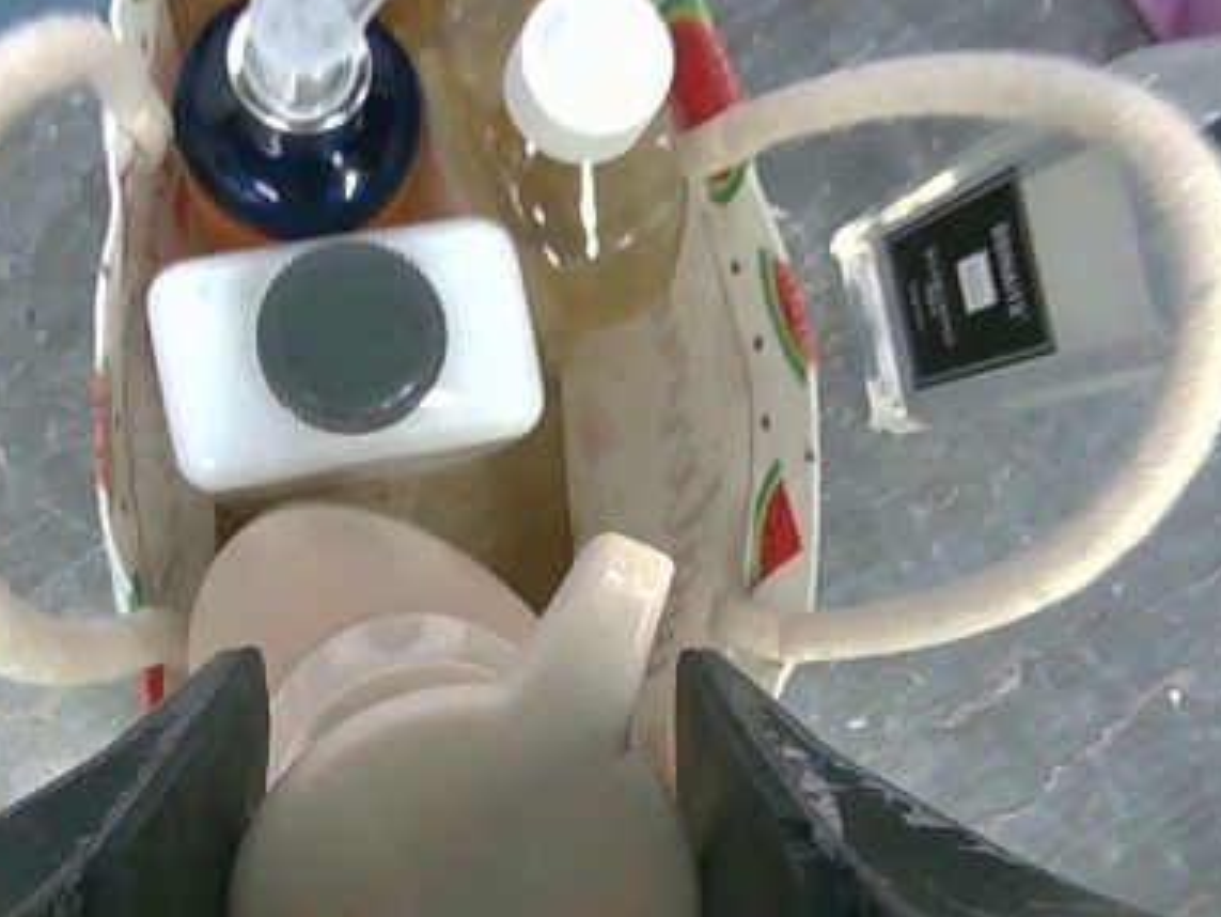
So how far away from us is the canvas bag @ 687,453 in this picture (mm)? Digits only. 336
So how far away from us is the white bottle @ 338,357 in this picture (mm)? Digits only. 228
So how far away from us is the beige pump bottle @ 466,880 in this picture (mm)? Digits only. 121
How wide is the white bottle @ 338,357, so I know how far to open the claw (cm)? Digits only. 4.8
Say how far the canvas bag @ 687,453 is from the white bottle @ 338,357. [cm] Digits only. 13.5
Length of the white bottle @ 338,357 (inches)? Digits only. 2.9
